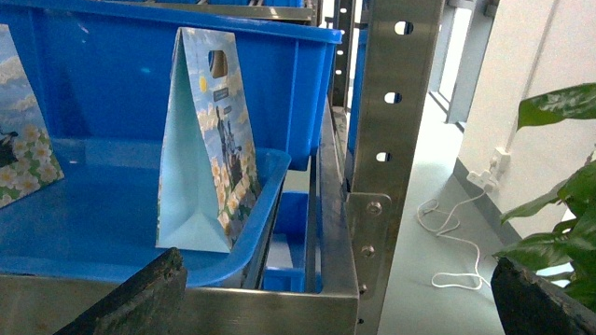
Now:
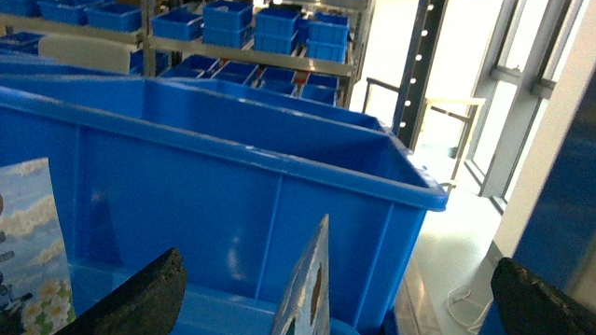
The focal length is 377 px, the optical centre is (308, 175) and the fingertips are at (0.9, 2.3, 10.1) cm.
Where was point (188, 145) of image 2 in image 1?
[126, 13]
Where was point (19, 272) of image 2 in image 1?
[3, 111]
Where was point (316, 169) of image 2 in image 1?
[233, 22]
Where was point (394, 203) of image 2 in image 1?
[298, 41]
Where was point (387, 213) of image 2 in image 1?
[295, 50]
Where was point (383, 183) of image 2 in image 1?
[288, 25]
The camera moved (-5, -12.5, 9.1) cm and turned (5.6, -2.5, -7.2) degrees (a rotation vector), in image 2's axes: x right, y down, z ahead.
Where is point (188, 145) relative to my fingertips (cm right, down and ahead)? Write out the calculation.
In image 1: (126, 13)
Lens distortion: small
Without the rotation = (126, 13) rotated by (-5.6, 2.5, 7.2) degrees = (170, 38)
Disparity in y = 38 - 145 = -107 px
Pixels from centre = 38 - 175 = -137 px
Depth = (focal length * move down - pixels from centre * move ahead) / disparity = (377 * (-12.5) - (-137) * 9.1) / (-107) = (-4712.5 - (-1246.7)) / (-107) = -3465.8 / (-107) = 32.4 cm
Right of the camera = (x - centre x) * depth / focal length = (188 - 308) * 32.4 / 377 = -10.3 cm
Down from the camera = (y - centre y) * depth / focal length = (145 - 175) * 32.4 / 377 = -2.6 cm
Offset = (right, down, depth) - fingertips = (-10.3, -2.6, 32.4) - (0.9, 2.3, 10.1) = (-11.2, -4.9, 22.3) cm
Between the fingers? no
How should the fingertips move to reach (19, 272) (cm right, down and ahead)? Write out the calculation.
In image 1: (3, 111)
Lens distortion: small
Without the rotation = (3, 111) rotated by (-5.6, 2.5, 7.2) degrees = (41, 115)
Disparity in y = 115 - 272 = -157 px
Pixels from centre = 115 - 175 = -60 px
Depth = (focal length * move down - pixels from centre * move ahead) / disparity = (377 * (-12.5) - (-60) * 9.1) / (-157) = (-4712.5 - (-546)) / (-157) = -4166.5 / (-157) = 26.5 cm
Right of the camera: about -20.6 cm
Down from the camera: about 6.9 cm
Offset = (right, down, depth) - fingertips = (-20.6, 6.9, 26.5) - (0.9, 2.3, 10.1) = (-21.5, 4.6, 16.4) cm
Between the fingers? no
